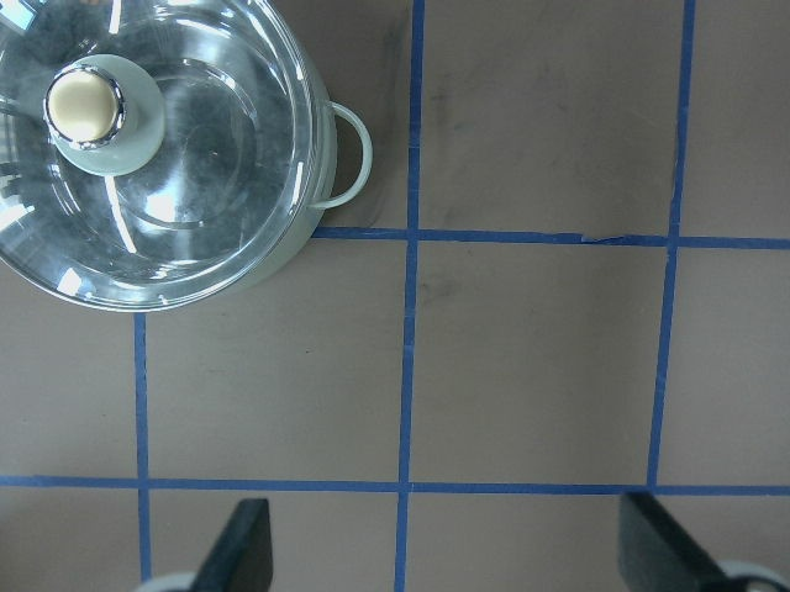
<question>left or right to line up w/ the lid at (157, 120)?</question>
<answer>left</answer>
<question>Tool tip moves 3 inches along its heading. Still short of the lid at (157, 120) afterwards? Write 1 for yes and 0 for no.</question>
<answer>1</answer>
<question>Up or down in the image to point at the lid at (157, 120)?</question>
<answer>up</answer>
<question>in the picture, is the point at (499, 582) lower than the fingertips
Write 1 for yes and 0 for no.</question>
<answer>1</answer>
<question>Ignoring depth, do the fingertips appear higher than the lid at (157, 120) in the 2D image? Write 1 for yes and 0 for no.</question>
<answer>0</answer>
